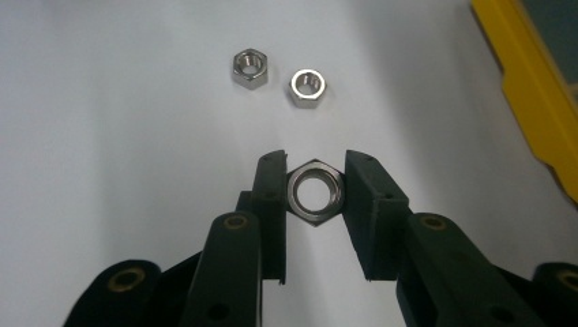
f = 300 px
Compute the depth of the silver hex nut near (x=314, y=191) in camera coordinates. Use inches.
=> 6.6 inches.
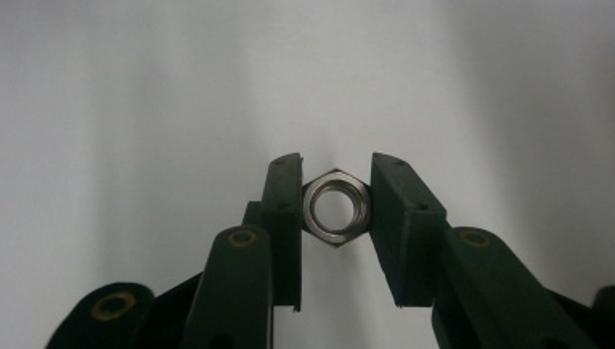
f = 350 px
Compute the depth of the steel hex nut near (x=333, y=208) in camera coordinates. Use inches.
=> 5.2 inches.
